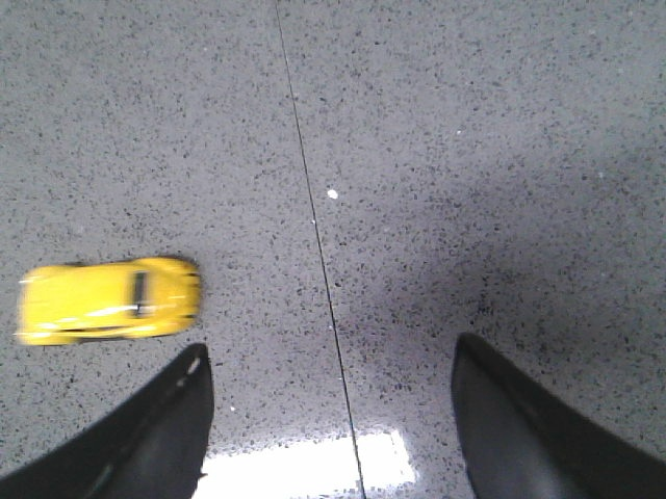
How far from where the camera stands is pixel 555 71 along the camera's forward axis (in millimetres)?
307

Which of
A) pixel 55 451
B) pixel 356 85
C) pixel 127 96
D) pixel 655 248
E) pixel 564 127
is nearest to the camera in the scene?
pixel 55 451

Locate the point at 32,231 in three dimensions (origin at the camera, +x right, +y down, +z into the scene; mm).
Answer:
(-199, -4, 346)

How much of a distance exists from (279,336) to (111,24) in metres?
0.254

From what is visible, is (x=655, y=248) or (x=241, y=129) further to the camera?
(x=241, y=129)

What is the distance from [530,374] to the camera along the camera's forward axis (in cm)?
27.6

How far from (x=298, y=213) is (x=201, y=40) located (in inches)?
5.67

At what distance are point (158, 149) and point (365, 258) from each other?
0.158m

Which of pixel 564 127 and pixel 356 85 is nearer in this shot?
pixel 564 127

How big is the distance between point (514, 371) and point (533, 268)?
0.678 ft

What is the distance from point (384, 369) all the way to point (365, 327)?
0.082 feet

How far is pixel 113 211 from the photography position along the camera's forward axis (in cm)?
33.9

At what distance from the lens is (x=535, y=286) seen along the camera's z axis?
0.932 ft

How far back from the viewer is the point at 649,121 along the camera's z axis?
0.292 metres

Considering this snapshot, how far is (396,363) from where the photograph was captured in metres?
0.288

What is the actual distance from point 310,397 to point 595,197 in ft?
0.643

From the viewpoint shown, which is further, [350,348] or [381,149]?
[381,149]

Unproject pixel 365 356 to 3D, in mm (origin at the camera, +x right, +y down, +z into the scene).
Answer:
(21, 68, 292)

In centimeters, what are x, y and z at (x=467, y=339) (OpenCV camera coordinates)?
(3.0, 2.2, 11.2)

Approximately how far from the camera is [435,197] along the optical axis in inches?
11.97

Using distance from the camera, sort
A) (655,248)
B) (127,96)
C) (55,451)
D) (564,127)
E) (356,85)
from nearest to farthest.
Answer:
(55,451) < (655,248) < (564,127) < (356,85) < (127,96)

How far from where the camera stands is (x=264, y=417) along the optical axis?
0.295 metres

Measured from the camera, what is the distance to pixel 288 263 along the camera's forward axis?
31.1 cm
